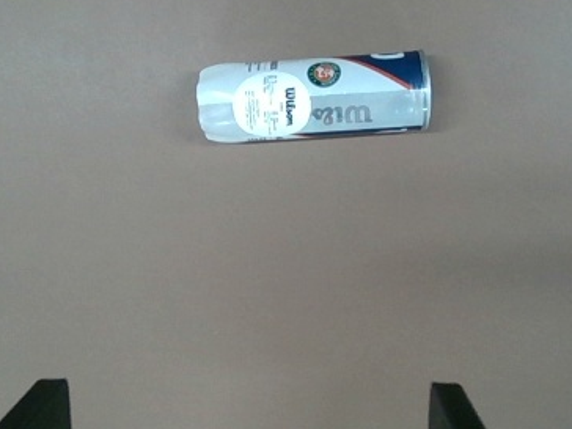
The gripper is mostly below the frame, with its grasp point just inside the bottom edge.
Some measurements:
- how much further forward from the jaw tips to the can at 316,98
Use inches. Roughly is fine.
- around 16 inches
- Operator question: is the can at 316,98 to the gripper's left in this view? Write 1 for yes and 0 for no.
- 0
